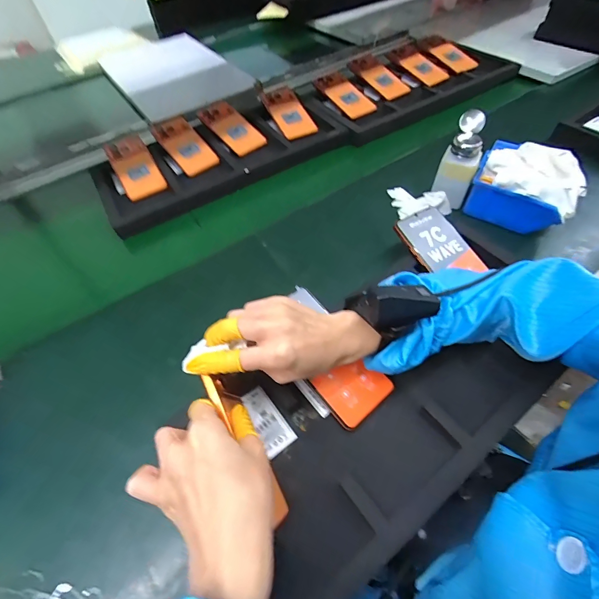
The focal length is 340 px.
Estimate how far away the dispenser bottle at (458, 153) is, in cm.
52.3
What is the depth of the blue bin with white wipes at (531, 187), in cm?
51.8
